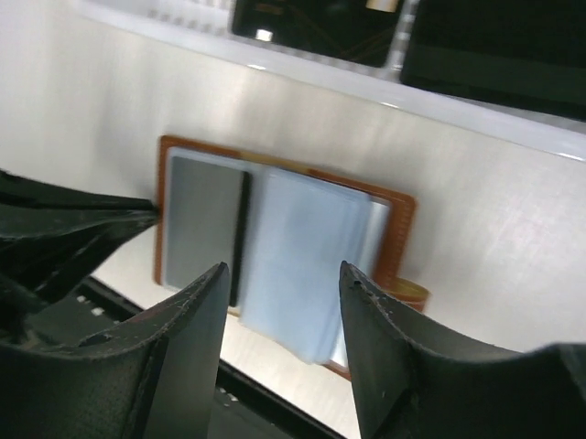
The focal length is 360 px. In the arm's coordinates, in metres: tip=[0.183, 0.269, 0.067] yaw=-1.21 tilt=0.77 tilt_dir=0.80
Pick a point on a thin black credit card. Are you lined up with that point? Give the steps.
Thin black credit card: at (352, 31)
Where the gripper would land if it went straight down: (313, 248)
Error right in the image ≈ 0.015 m
Error up in the image ≈ 0.104 m
Image right, in the arm's axes = (cos(yaw), sin(yaw)) = (cos(-1.21), sin(-1.21)) = (0.353, -0.936)
Image up, in the arm's axes = (-sin(yaw), cos(yaw)) = (0.936, 0.353)
Move = error right × image right + error up × image up = 0.015 × (0.353, -0.936) + 0.104 × (0.936, 0.353) = (0.103, 0.023) m
Goal = tip + move = (0.183, 0.269) + (0.103, 0.023) = (0.286, 0.292) m
Distance to move = √(0.103² + 0.023²) = 0.106 m
Lined up (within 0.02 m)? 0.106 ≥ 0.02, so no
